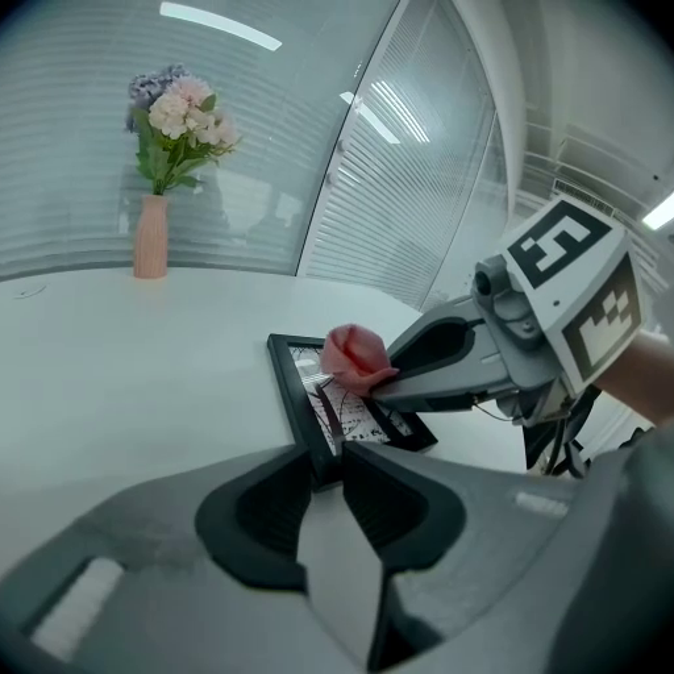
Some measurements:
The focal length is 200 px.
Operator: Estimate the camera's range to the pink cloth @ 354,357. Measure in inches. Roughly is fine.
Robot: 6 inches.
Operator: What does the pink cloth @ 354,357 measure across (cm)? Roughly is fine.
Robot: 5 centimeters.
